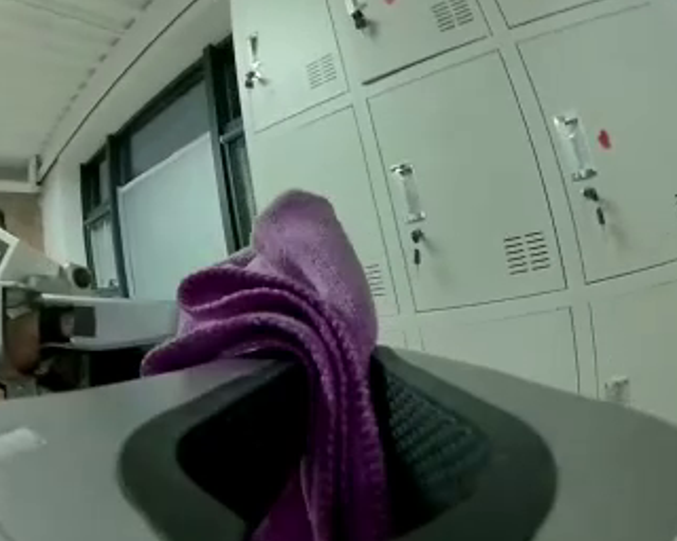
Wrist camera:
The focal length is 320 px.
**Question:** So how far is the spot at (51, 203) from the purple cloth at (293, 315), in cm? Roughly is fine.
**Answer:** 466 cm

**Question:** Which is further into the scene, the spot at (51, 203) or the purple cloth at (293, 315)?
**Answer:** the spot at (51, 203)

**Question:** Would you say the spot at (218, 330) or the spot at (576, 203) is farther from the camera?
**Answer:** the spot at (576, 203)

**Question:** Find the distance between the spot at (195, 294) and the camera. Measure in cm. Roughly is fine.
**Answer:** 11 cm

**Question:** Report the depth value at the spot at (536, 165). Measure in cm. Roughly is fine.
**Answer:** 45 cm

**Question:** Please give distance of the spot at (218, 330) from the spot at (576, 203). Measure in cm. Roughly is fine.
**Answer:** 55 cm

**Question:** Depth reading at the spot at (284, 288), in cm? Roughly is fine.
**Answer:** 10 cm

